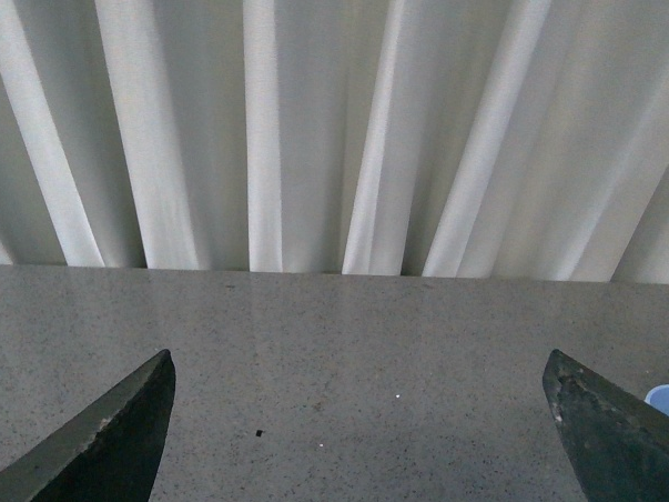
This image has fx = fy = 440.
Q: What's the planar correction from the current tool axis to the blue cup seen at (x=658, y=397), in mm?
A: Go 260 mm to the right and 185 mm down.
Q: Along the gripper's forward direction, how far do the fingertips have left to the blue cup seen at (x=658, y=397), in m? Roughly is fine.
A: About 0.17 m.
